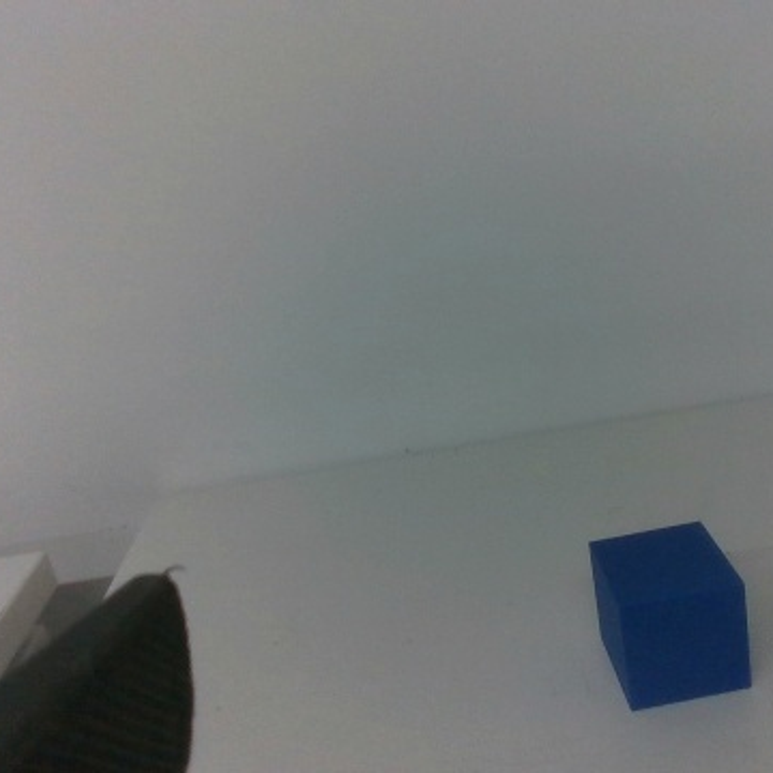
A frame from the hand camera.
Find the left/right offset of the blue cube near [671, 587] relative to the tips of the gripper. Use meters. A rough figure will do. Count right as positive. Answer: 0.08
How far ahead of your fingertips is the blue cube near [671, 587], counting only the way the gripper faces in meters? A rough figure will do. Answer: 0.23
